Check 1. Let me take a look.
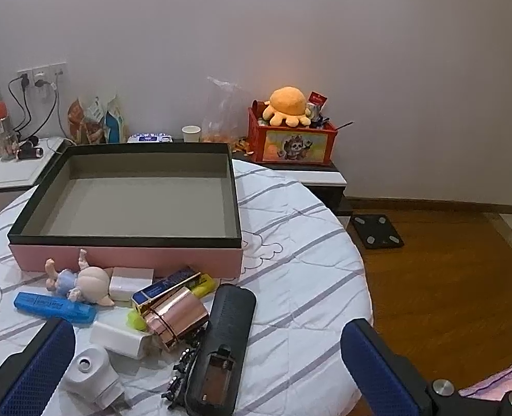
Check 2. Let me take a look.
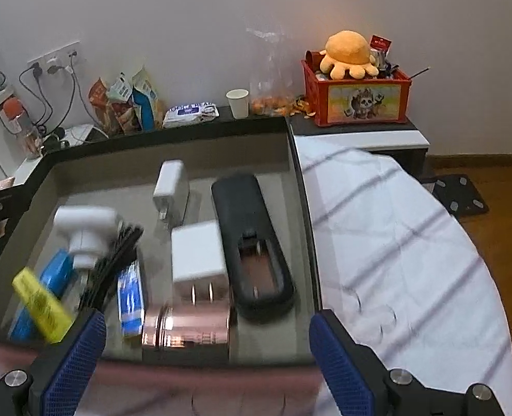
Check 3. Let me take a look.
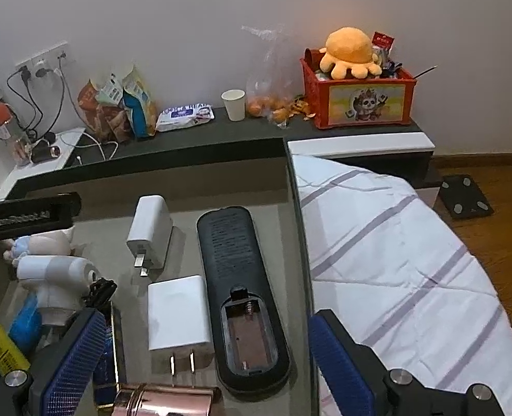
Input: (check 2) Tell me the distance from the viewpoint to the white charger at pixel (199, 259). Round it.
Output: Approximately 0.23 meters.
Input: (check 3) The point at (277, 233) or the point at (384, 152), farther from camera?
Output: The farther one is the point at (384, 152).
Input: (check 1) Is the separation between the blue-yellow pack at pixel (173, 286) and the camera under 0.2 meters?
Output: No
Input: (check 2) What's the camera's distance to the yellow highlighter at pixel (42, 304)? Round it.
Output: 0.20 meters, roughly.
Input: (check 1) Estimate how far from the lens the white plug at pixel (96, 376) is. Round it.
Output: It's about 0.21 meters away.
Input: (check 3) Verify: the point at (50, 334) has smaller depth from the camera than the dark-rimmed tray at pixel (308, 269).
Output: No
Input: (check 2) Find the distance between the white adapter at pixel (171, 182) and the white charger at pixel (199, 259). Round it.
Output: They're about 0.08 meters apart.
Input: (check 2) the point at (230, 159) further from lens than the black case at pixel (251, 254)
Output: Yes
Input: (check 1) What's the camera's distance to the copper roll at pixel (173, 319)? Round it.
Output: Around 0.27 meters.
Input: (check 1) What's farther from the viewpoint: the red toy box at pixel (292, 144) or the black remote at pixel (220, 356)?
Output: That would be the red toy box.
